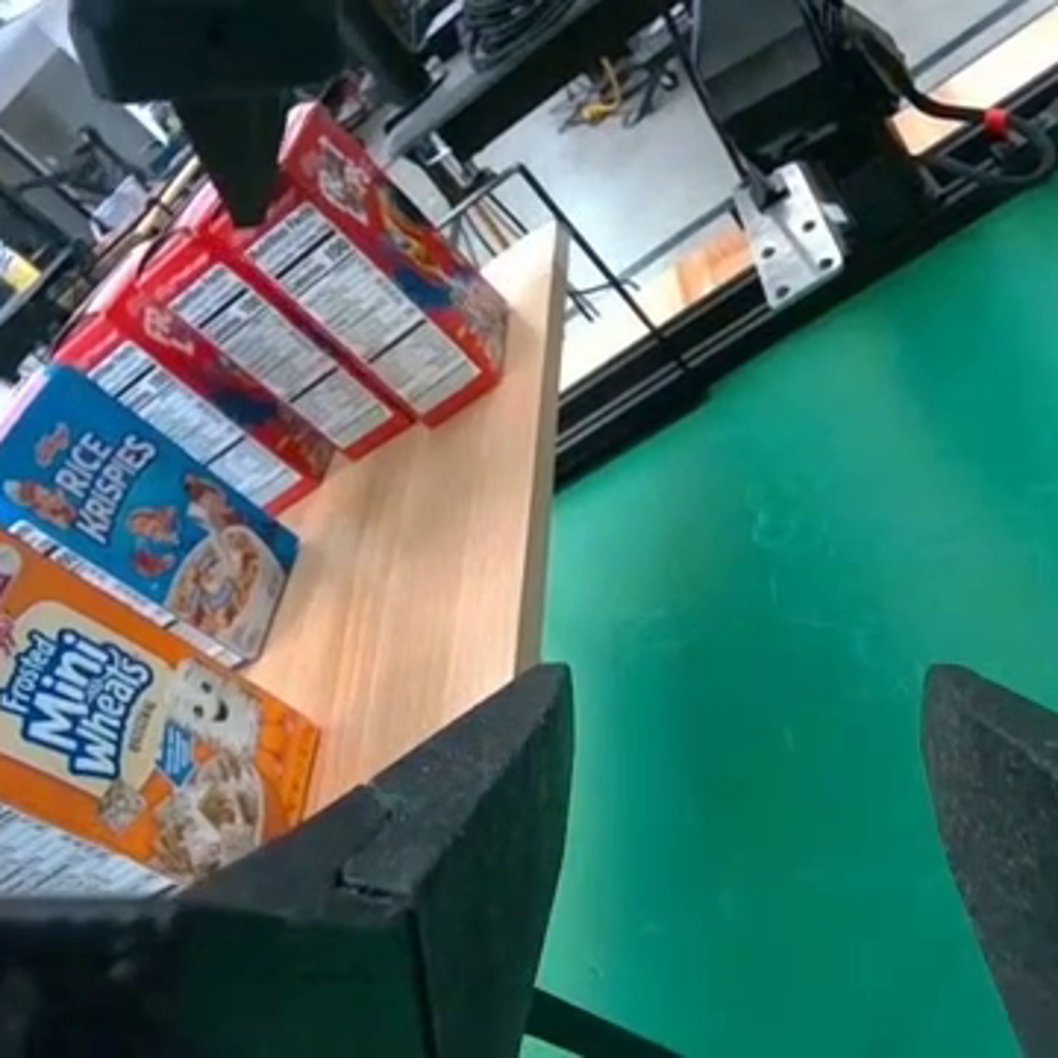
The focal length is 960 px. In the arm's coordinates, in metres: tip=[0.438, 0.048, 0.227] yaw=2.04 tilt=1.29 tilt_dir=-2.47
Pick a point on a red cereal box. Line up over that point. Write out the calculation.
Red cereal box: at (142, 354)
Spot straight below the gripper: right of the picture
Offset right in the picture ≈ -0.261 m
Offset up in the picture ≈ 0.294 m
Picture right, in the arm's axes = (cos(yaw), sin(yaw)) = (cos(2.04), sin(2.04)) = (-0.452, 0.892)
Picture up, in the arm's axes = (-sin(yaw), cos(yaw)) = (-0.892, -0.452)
Move = offset right · picture right + offset up · picture up = -0.261 · (-0.452, 0.892) + 0.294 · (-0.892, -0.452) = (-0.144, -0.366) m
New position = tip + move = (0.438, 0.048) + (-0.144, -0.366) = (0.294, -0.318) m
Distance to move = √((-0.144)² + (-0.366)²) = 0.393 m
Lined up to begin with (within 0.02 m)? 0.393 ≥ 0.02, so no
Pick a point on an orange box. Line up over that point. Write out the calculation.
Orange box: at (24, 747)
Spot straight below the gripper: right of the picture
Offset right in the picture ≈ -0.200 m
Offset up in the picture ≈ 0.074 m
Picture right, in the arm's axes = (cos(yaw), sin(yaw)) = (cos(2.04), sin(2.04)) = (-0.452, 0.892)
Picture up, in the arm's axes = (-sin(yaw), cos(yaw)) = (-0.892, -0.452)
Move = offset right · picture right + offset up · picture up = -0.200 · (-0.452, 0.892) + 0.074 · (-0.892, -0.452) = (0.024, -0.212) m
New position = tip + move = (0.438, 0.048) + (0.024, -0.212) = (0.462, -0.164) m
Distance to move = √(0.024² + (-0.212)²) = 0.213 m
Lined up to begin with (within 0.02 m)? 0.213 ≥ 0.02, so no
